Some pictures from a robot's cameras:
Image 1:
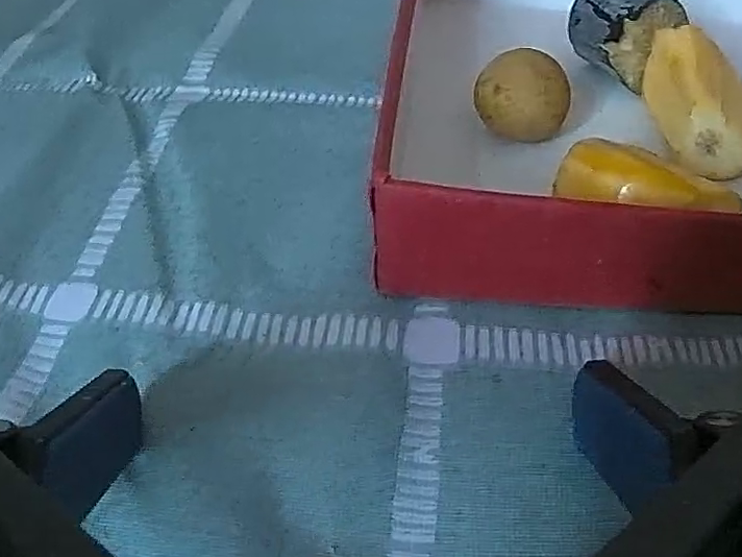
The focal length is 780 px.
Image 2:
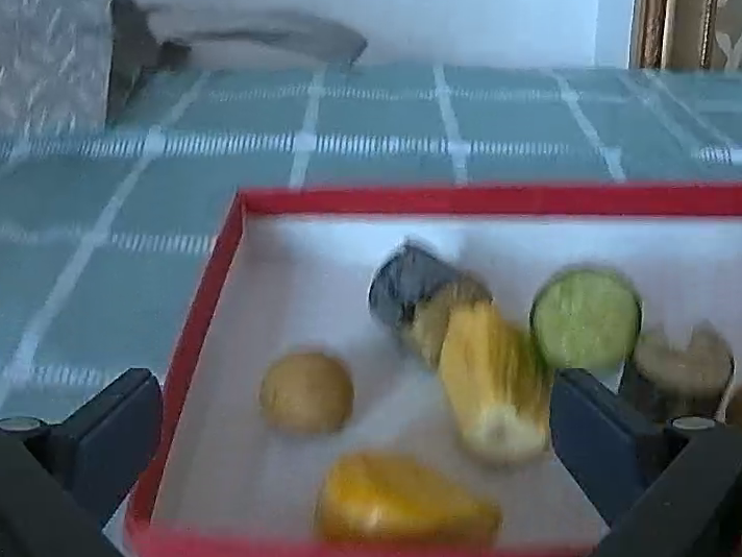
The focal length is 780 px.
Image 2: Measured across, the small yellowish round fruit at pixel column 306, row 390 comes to three centimetres.
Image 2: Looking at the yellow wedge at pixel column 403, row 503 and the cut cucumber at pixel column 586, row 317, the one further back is the cut cucumber.
